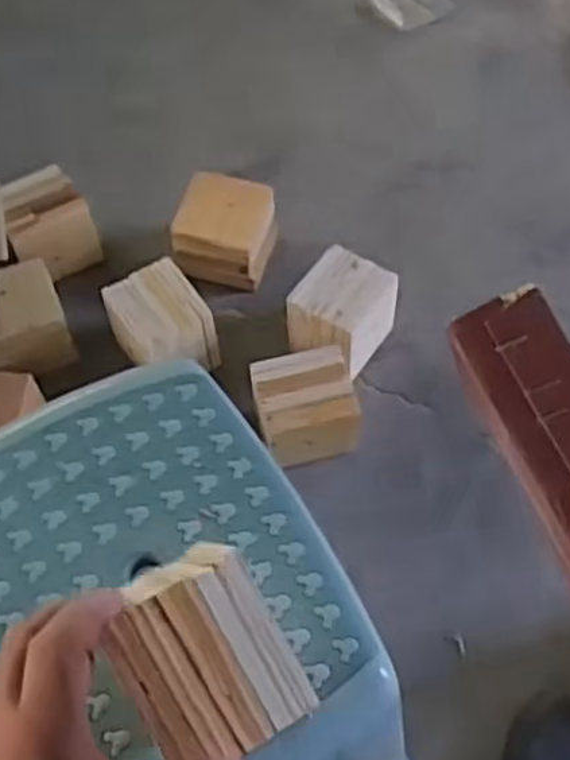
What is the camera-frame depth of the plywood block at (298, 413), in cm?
91.9
